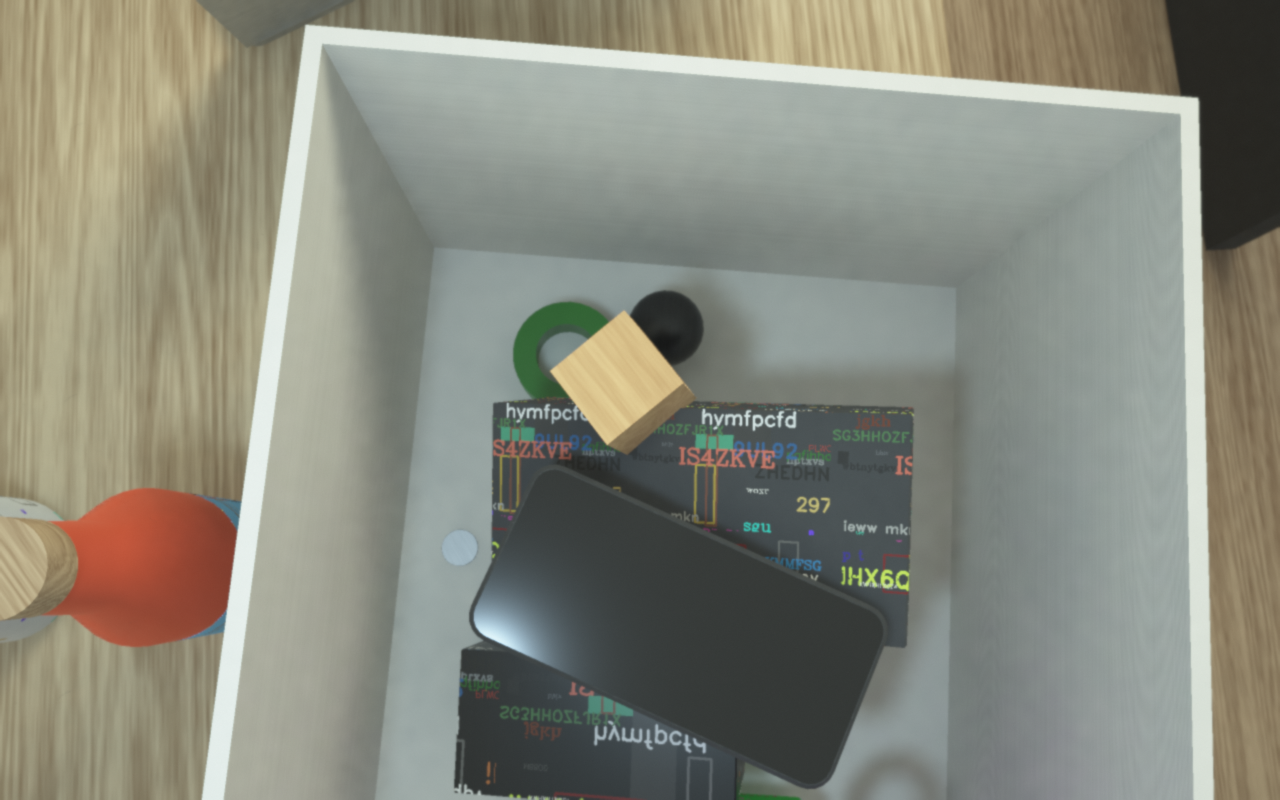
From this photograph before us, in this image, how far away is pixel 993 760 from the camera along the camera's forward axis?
0.450m

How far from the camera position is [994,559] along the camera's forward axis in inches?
18.34

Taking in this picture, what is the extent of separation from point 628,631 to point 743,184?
0.193 metres

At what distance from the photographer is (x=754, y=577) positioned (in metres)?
0.363

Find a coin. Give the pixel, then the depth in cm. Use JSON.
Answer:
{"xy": [459, 547], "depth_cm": 51.5}

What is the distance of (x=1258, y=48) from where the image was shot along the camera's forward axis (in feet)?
4.220

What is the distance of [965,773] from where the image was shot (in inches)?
18.98

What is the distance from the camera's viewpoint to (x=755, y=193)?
432 mm

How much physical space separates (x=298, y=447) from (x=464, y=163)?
150mm

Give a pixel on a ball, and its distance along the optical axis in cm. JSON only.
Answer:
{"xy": [670, 324], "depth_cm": 49.9}

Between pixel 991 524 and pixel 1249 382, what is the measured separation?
3.795ft

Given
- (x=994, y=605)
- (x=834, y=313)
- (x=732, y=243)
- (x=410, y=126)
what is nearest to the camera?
(x=410, y=126)

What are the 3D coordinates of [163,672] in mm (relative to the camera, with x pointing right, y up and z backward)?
(-242, -139, -505)

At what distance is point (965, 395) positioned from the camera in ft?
1.710

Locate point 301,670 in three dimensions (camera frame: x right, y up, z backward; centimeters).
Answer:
(-12.2, -9.7, -35.7)

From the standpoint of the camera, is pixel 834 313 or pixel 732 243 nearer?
pixel 732 243

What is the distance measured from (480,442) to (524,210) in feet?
0.419

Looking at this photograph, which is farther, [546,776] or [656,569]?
[546,776]

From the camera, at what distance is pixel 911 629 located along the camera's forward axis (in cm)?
51.8
